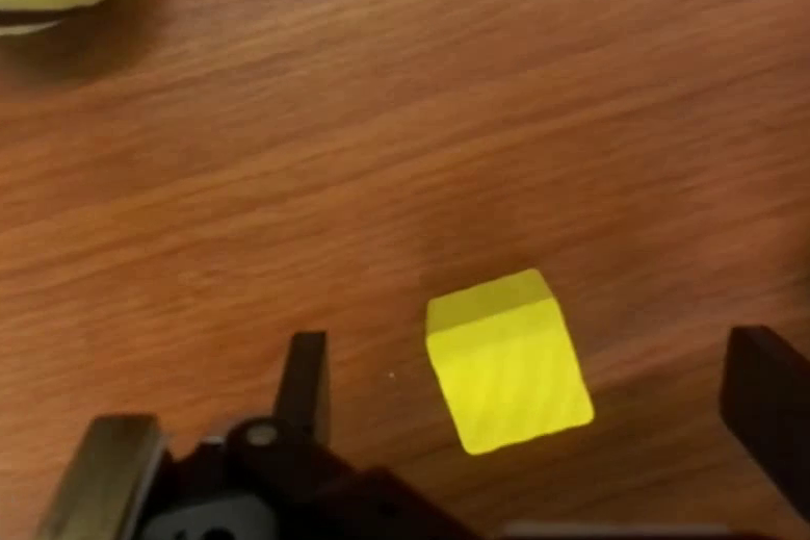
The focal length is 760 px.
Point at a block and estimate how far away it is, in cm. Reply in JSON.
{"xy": [498, 336], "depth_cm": 15.8}
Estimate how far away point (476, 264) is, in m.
0.194
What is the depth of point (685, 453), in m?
0.199
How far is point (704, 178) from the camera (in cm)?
18.6
